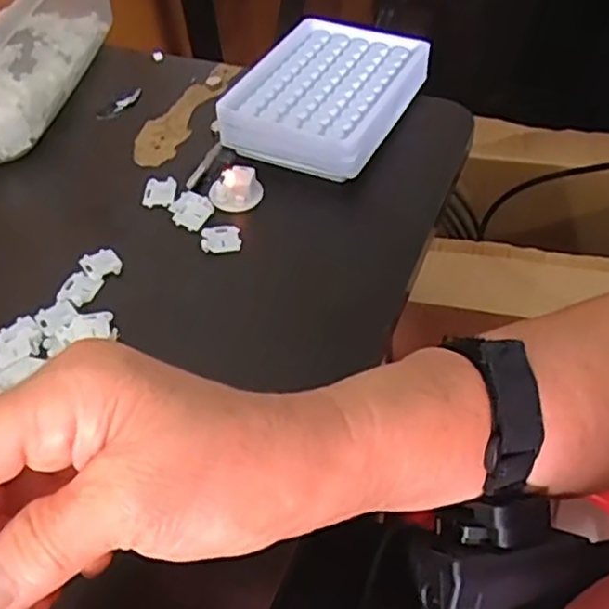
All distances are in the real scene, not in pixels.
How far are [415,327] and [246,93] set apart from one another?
0.851 feet

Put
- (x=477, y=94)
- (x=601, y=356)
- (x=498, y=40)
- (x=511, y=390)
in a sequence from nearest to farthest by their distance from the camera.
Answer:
(x=511, y=390), (x=601, y=356), (x=498, y=40), (x=477, y=94)

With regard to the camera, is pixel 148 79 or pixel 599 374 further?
pixel 148 79

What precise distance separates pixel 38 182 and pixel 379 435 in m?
0.34

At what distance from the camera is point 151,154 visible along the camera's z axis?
0.45m

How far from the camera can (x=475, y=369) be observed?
26.0cm

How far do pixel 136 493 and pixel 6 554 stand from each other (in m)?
0.05

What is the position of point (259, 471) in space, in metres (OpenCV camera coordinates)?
(-0.013, 0.049, 0.196)

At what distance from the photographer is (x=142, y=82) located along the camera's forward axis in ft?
1.69

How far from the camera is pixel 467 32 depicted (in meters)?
0.85

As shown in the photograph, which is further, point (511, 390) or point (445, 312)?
point (445, 312)

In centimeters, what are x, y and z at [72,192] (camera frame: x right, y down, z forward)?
(-15.6, -7.6, 44.8)

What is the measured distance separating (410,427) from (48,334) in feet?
0.70

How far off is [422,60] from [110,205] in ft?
0.77

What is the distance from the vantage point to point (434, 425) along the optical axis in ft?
0.78

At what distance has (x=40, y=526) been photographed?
19.1 cm

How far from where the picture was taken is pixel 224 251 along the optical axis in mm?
386

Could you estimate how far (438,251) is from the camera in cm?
61.6

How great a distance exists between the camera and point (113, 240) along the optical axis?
0.40 m

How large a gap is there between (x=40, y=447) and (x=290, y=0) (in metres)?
0.76

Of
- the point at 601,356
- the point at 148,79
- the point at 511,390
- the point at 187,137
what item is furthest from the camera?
the point at 148,79

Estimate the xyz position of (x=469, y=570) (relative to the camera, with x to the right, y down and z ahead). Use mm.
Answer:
(62, 100, 252)

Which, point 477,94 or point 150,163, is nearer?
point 150,163
